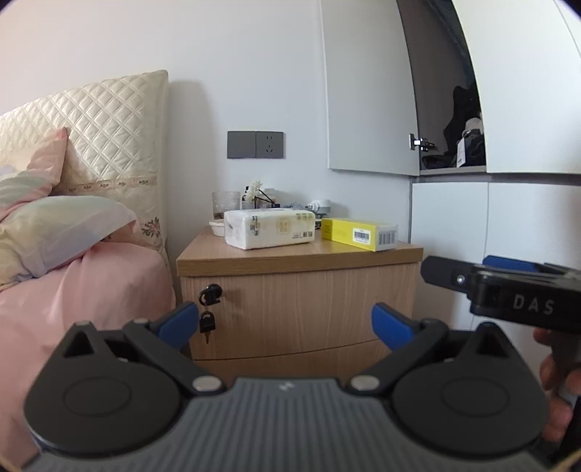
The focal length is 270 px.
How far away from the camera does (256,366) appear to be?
1.316ft

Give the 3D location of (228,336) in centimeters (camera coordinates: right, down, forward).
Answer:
(-9.1, 14.2, 38.3)

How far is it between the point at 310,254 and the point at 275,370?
205 mm

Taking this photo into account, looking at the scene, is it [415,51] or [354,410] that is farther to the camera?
[415,51]

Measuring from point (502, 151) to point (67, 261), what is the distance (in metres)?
0.926

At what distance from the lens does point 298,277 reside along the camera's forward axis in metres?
0.391

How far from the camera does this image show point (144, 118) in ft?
1.925

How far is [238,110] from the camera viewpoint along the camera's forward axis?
74.5 centimetres

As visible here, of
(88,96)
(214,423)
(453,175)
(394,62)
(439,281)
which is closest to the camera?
(214,423)

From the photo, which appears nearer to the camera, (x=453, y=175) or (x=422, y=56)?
(x=453, y=175)

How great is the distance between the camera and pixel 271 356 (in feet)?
1.333

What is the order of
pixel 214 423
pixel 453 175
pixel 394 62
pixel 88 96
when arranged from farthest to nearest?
pixel 394 62
pixel 453 175
pixel 88 96
pixel 214 423

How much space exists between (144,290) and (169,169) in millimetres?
429

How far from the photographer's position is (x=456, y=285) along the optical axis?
0.131m

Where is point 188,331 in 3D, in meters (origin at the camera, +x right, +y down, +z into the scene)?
(-0.048, 0.043, 0.118)

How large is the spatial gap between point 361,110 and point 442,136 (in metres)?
0.360

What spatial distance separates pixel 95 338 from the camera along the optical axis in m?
0.068

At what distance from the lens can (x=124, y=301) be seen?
356mm

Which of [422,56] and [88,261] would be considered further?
[422,56]

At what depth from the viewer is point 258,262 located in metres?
0.370

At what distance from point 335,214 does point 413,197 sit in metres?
0.307

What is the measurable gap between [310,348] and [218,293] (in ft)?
0.585

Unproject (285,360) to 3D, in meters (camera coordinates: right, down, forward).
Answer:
(-0.005, 0.194, 0.411)
